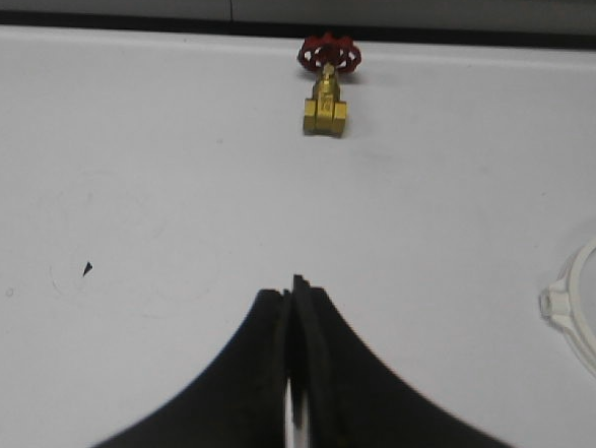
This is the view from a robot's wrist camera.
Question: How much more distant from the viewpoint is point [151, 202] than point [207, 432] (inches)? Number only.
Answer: 12.3

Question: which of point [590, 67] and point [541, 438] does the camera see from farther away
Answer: point [590, 67]

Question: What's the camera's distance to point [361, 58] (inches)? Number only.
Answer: 16.2

